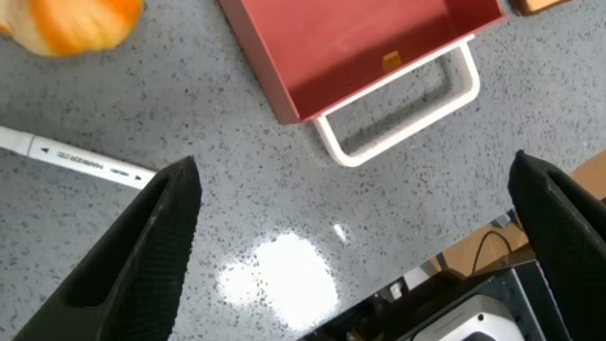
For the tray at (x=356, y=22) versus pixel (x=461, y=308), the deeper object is pixel (x=461, y=308).
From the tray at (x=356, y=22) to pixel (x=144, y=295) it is 0.325 m.
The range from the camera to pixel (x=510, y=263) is 0.474 m.
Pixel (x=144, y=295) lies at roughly 0.083 m from the camera.
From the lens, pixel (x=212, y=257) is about 0.331 m away.
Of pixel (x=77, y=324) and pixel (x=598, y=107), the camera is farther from pixel (x=598, y=107).
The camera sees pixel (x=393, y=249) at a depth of 0.374 m.
